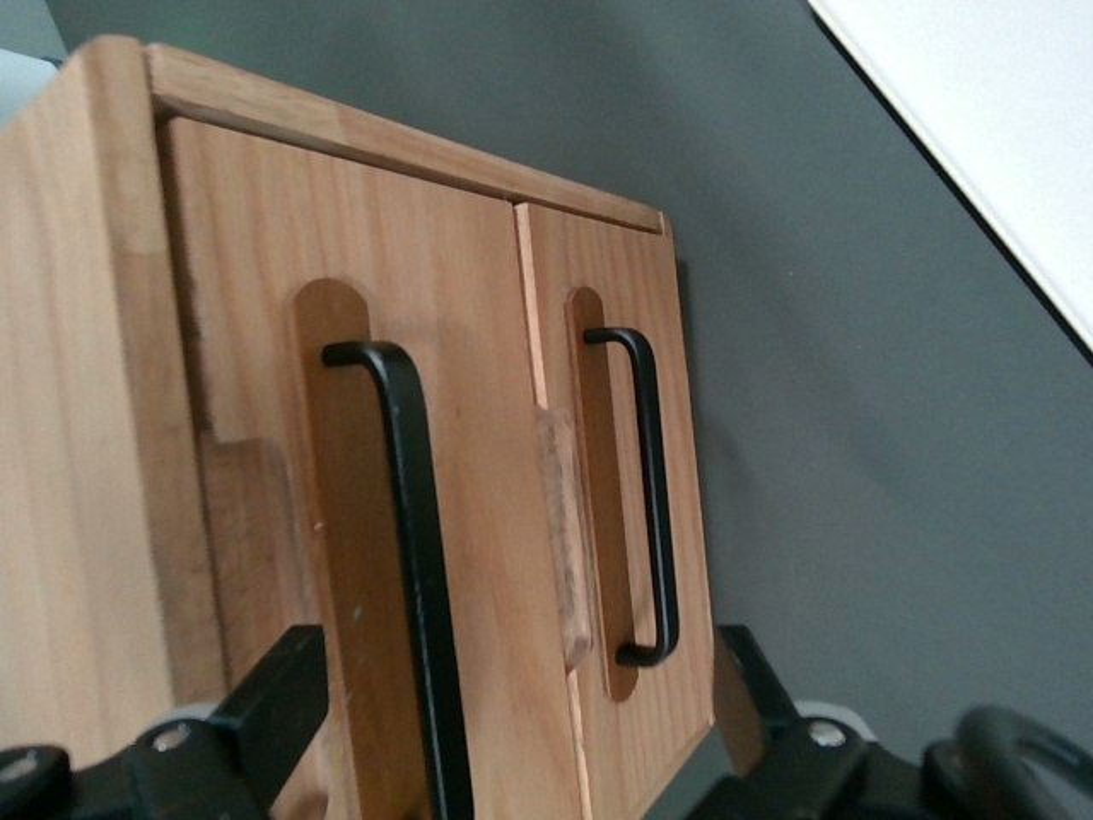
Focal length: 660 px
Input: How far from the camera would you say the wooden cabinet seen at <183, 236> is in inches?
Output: 6.7 inches
